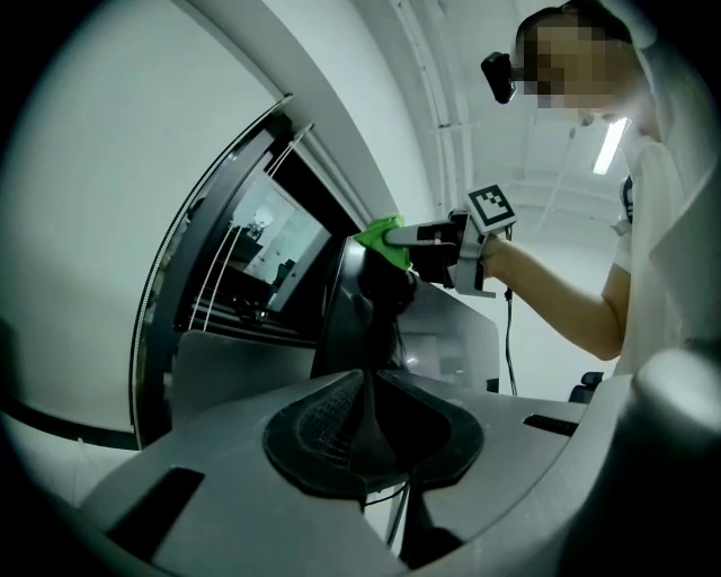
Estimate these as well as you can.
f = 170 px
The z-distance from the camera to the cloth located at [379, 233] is 26.5 cm.
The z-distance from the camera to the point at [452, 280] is 23.1 cm.
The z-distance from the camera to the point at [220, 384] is 21.0 cm.
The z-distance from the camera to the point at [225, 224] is 44.8 cm.
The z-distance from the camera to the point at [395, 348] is 23.0 cm.
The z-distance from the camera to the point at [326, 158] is 63.3 cm.
